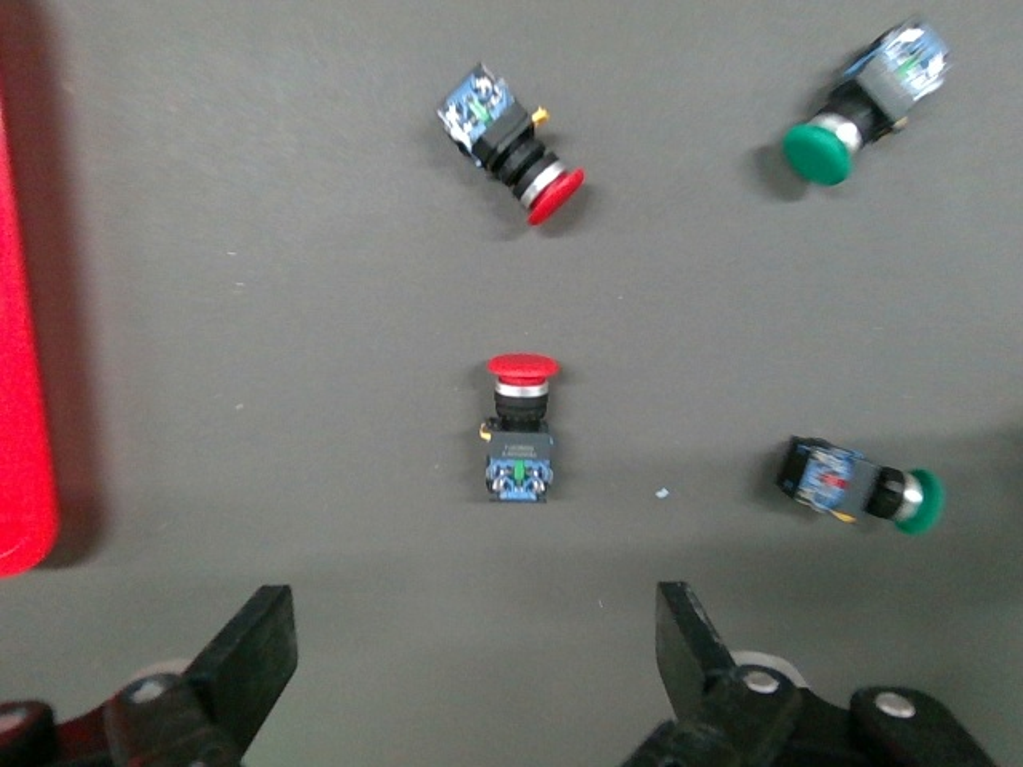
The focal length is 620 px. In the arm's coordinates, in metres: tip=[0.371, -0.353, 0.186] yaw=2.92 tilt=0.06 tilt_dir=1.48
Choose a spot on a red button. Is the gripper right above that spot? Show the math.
Red button: pixel (520, 433)
Going straight down, the gripper lands at: (494, 457)
Offset right in the picture ≈ 0.013 m
Offset up in the picture ≈ 0.013 m
Picture right, in the arm's axes = (cos(yaw), sin(yaw)) = (cos(2.92), sin(2.92)) = (-0.976, 0.220)
Picture up, in the arm's axes = (-sin(yaw), cos(yaw)) = (-0.220, -0.976)
Move = offset right × picture right + offset up × picture up = 0.013 × (-0.976, 0.220) + 0.013 × (-0.220, -0.976) = (-0.016, -0.010) m
Target = tip + move = (0.371, -0.353) + (-0.016, -0.010) = (0.355, -0.363) m
Length of the move = √((-0.016)² + (-0.010)²) = 0.019 m
Lined up (within 0.02 m)? 0.019 < 0.02, so yes
